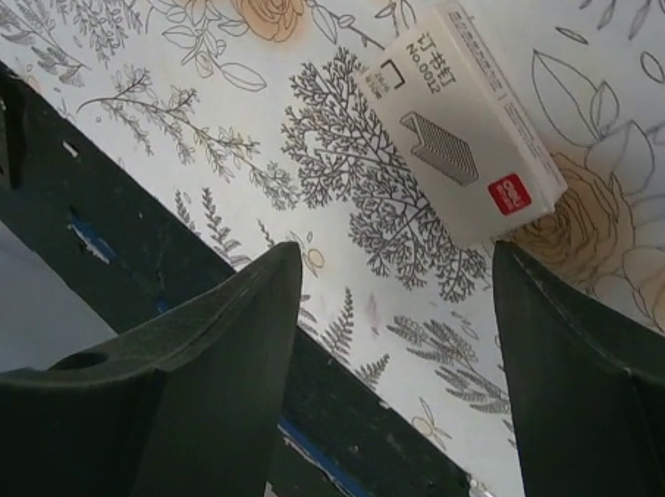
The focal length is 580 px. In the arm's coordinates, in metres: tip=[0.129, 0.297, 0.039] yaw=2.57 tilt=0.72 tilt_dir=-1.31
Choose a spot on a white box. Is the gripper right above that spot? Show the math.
White box: at (445, 103)
Where the gripper would land: (445, 217)
Error right in the picture ≈ 0.008 m
Error up in the picture ≈ 0.040 m
Picture right, in the arm's axes = (cos(yaw), sin(yaw)) = (cos(2.57), sin(2.57)) = (-0.841, 0.541)
Picture up, in the arm's axes = (-sin(yaw), cos(yaw)) = (-0.541, -0.841)
Move = error right · picture right + error up · picture up = 0.008 · (-0.841, 0.541) + 0.040 · (-0.541, -0.841) = (-0.028, -0.029) m
New position = tip + move = (0.129, 0.297) + (-0.028, -0.029) = (0.101, 0.268) m
Length of the move = √((-0.028)² + (-0.029)²) = 0.040 m
Lined up (within 0.02 m)? 0.040 ≥ 0.02, so no
